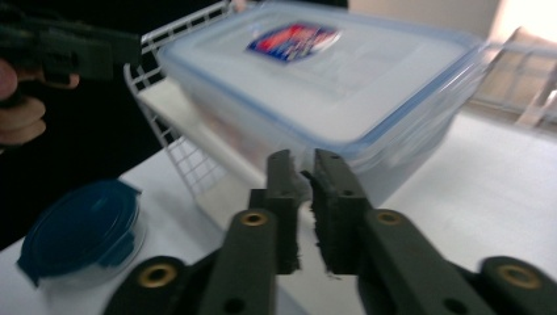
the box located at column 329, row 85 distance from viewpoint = 16cm
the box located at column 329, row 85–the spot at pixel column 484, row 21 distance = 162cm
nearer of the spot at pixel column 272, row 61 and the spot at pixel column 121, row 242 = The spot at pixel column 272, row 61
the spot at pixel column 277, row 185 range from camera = 8cm
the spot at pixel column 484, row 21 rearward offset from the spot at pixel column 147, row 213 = 88cm
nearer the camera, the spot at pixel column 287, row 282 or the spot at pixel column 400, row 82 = The spot at pixel column 400, row 82
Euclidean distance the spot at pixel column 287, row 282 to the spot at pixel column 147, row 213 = 26cm
